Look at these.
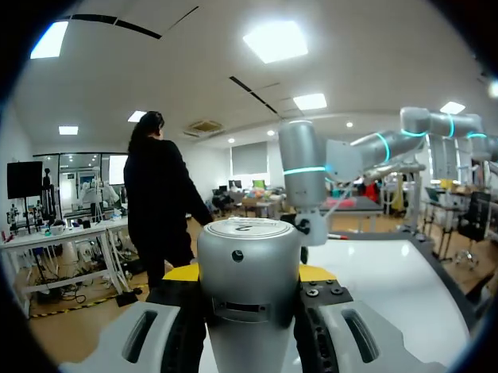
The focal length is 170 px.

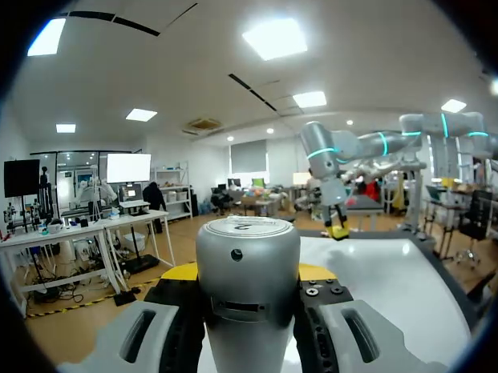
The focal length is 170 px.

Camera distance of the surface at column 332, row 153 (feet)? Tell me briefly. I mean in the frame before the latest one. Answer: Somewhere near 1ft.
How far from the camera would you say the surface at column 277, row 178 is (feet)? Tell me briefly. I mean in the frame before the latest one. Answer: Somewhere near 17ft.
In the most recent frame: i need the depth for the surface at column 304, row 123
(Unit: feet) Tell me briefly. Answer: It's about 14ft away.
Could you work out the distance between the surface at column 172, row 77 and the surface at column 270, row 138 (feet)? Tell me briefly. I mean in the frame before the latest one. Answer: About 13ft, straight-line.
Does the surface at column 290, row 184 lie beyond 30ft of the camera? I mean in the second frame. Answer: no
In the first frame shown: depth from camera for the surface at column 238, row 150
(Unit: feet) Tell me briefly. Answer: It's about 19ft away.
